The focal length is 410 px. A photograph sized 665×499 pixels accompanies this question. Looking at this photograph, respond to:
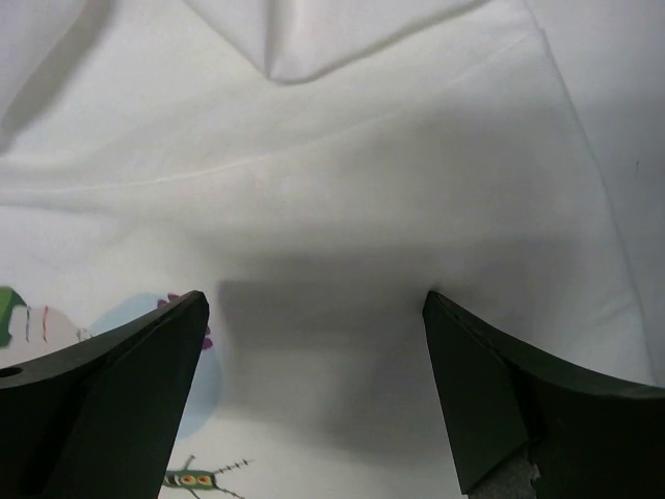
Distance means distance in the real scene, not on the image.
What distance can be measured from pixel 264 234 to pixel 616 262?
123mm

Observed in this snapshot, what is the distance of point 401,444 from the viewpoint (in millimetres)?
166

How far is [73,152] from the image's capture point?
157mm

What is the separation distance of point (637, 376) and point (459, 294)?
70 millimetres

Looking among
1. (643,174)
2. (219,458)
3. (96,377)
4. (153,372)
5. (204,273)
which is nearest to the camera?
(96,377)

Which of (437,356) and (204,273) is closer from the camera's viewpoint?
(437,356)

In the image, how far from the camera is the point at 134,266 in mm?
165

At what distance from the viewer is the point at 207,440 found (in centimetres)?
18.0

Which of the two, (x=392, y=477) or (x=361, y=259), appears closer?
(x=361, y=259)

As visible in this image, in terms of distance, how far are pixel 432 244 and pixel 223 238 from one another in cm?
7.8

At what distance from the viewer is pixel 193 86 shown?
0.14 m

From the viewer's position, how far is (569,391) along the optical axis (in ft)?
0.20

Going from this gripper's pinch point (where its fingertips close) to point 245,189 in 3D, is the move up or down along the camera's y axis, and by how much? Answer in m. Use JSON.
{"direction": "up", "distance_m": 0.041}

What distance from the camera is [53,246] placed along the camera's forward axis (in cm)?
16.9

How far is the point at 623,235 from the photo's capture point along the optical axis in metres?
0.13

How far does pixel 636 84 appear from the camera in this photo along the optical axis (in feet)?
0.41

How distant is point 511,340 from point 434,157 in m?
0.07

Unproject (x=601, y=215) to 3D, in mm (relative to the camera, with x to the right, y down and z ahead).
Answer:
(89, -13, 134)

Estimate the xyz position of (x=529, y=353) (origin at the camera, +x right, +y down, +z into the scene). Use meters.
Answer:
(0.043, 0.021, 0.088)

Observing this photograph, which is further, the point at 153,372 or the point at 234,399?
the point at 234,399

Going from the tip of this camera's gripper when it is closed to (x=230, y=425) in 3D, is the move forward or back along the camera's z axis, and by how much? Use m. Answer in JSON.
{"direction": "forward", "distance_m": 0.027}

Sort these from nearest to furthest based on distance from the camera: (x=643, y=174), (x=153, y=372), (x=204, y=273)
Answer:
(x=153, y=372) → (x=643, y=174) → (x=204, y=273)

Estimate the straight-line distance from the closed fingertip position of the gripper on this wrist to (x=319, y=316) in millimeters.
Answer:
11

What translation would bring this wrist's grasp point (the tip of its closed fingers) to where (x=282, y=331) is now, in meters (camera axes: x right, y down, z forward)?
(-0.014, 0.013, 0.013)

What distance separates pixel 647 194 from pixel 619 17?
55 millimetres

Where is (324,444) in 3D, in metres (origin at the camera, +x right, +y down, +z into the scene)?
(-0.003, 0.080, 0.172)

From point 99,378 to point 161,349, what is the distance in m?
0.03
